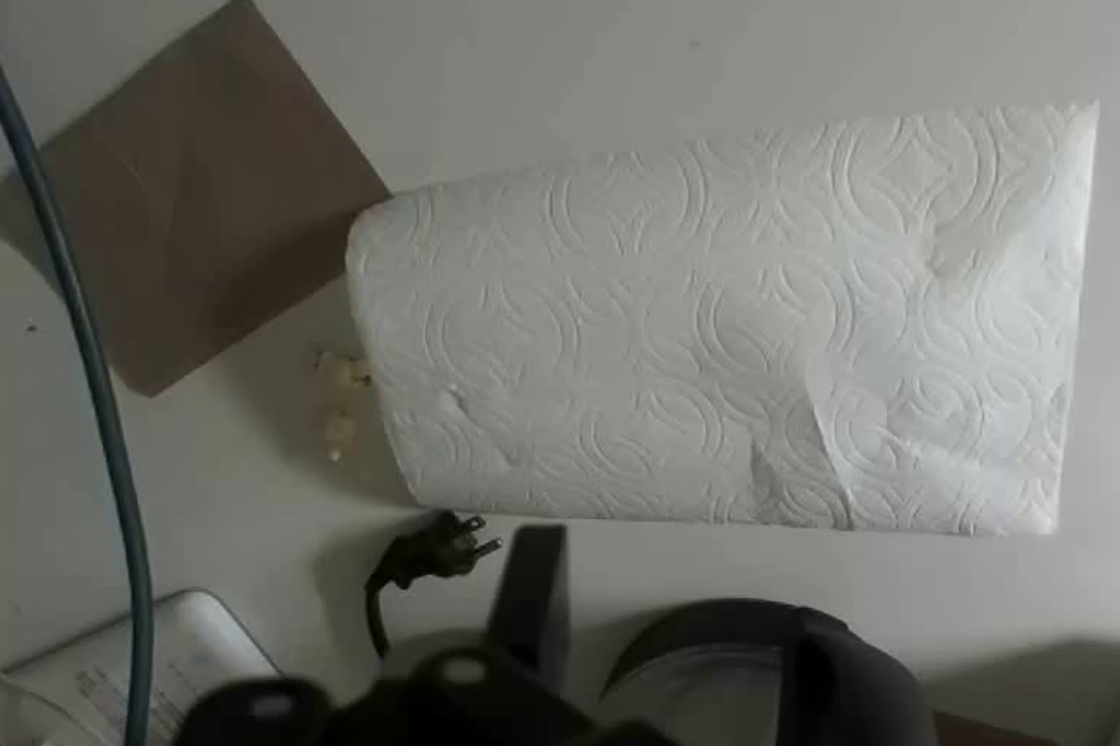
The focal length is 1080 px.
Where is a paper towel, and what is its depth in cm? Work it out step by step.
Position in the image: (723, 330)
Opposite edges: (356, 319), (1075, 319)
Apparent span = 1075 - 356 = 719 px
True span ≈ 28.2 cm
Distance from the camera = focal length · true span / apparent span = 1080 · 28.2 / 719 = 42.4 cm
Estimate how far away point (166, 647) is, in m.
0.556
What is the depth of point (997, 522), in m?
0.463
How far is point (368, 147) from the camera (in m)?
0.433
